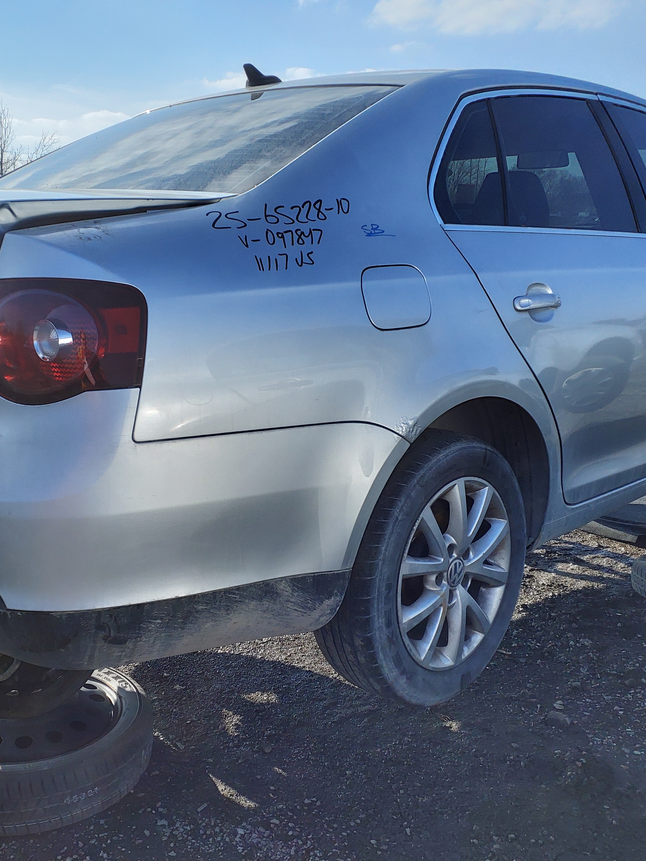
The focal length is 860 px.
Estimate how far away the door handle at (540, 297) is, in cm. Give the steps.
Edge pixels: (513, 302), (560, 298)
Real size ≈ 10.5 cm
Size in pixels = √((560 - 513)² + (302 - 298)²) = 47 px
Depth = focal length · real size / size in pixels = 860 · 10.5 / 47 = 192.1 cm
